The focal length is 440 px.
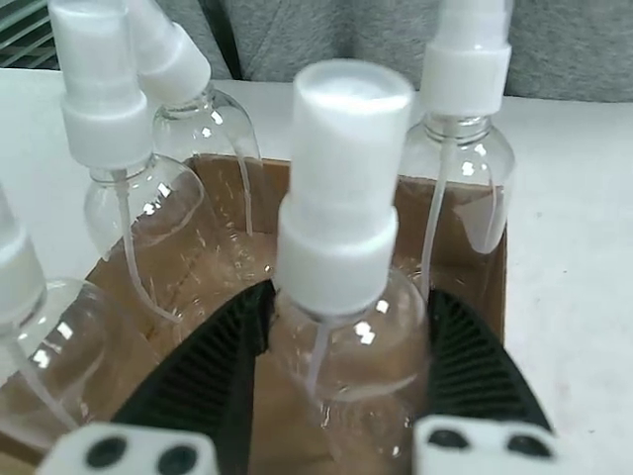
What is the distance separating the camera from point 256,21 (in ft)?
1.29

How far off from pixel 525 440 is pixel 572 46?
35.2cm

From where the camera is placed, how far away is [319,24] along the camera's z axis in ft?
1.25

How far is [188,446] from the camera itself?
72 mm

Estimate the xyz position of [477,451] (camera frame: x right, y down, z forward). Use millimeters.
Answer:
(24, 33, 69)

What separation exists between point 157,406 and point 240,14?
0.39 m

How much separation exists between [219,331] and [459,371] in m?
0.06

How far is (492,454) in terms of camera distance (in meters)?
0.07

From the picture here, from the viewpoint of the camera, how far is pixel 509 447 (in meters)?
0.07

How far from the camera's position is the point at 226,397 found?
0.09 m

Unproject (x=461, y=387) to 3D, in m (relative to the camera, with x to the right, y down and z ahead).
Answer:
(0.027, 0.030, 0.089)

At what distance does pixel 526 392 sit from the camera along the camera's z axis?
8.4 cm

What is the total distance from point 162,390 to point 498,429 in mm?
61

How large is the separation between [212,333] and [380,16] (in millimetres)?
332

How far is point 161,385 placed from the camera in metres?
0.09

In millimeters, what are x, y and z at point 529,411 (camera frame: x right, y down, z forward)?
(36, 31, 80)

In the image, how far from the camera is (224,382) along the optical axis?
0.306 feet
